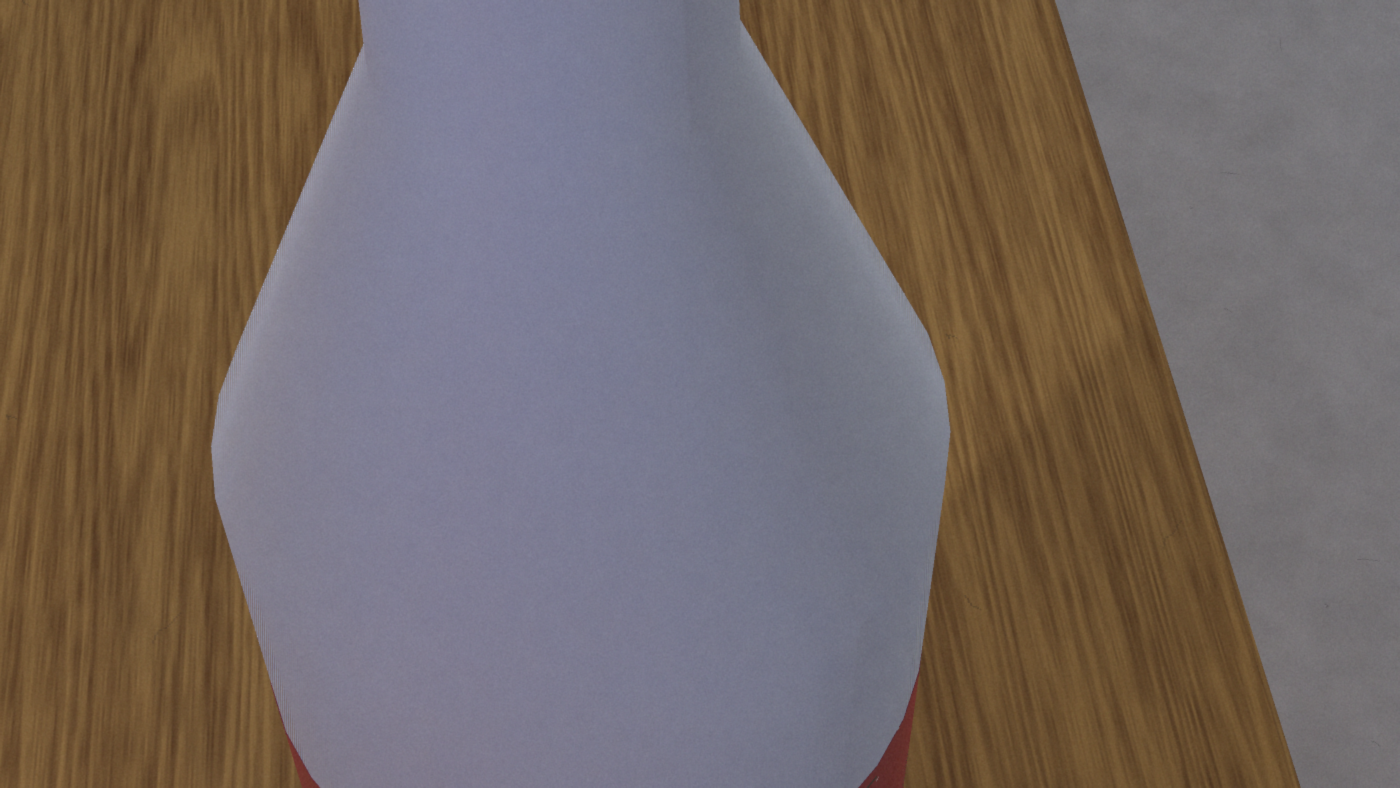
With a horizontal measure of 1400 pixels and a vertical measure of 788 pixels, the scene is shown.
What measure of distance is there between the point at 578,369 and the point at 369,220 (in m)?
0.022

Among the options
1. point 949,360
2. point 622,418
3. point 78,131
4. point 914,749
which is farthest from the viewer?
point 78,131

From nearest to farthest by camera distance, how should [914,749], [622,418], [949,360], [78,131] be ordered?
[622,418] → [914,749] → [949,360] → [78,131]

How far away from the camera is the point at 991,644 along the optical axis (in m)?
0.427

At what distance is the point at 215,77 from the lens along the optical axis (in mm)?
528

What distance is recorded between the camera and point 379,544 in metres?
0.198

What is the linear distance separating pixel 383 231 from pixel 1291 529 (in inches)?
48.42

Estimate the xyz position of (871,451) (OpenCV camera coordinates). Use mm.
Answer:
(16, 5, 207)

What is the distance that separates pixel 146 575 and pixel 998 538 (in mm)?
171

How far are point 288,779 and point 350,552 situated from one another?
0.724ft

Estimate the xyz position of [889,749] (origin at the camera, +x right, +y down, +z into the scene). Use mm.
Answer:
(21, 40, 244)

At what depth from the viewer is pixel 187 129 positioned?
517 mm

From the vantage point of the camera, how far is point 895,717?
0.240 meters

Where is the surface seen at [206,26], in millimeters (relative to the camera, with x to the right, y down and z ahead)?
(-121, -90, 539)

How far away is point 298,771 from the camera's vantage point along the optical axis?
0.250 meters

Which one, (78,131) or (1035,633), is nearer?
(1035,633)

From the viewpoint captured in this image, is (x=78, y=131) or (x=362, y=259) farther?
(x=78, y=131)

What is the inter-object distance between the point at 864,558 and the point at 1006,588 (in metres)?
0.232

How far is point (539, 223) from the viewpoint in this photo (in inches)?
7.02

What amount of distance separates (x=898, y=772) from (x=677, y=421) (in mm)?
83

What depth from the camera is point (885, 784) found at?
0.821 feet

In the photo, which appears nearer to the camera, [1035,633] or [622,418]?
[622,418]

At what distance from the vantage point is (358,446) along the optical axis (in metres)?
0.195
